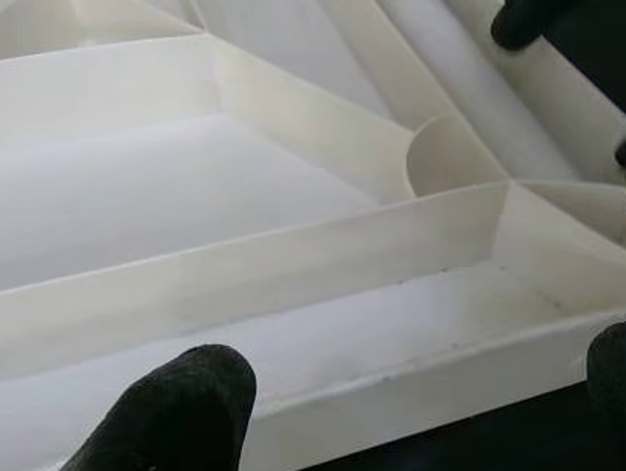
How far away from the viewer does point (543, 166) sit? About 0.225 m.
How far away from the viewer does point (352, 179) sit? About 0.239 m.
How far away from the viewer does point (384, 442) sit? About 0.170 m.
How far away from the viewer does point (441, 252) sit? About 0.193 m.
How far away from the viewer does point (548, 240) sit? About 0.182 m.
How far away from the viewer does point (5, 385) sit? About 0.188 m.
